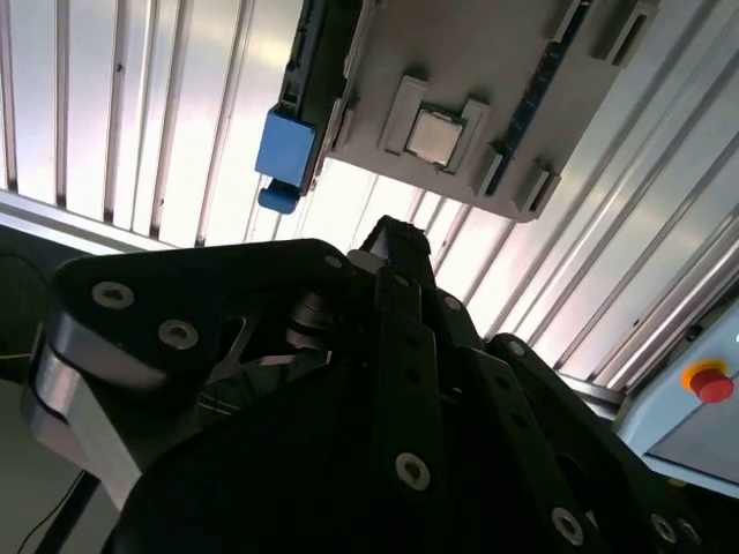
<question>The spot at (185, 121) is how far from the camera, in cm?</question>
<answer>34.7</answer>
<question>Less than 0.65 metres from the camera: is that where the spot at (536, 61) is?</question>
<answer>yes</answer>
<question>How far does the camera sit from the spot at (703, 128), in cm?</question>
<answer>32.9</answer>
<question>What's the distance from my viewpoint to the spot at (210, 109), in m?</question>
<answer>0.341</answer>
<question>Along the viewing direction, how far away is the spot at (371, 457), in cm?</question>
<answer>6.4</answer>
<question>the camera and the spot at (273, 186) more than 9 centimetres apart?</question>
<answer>yes</answer>
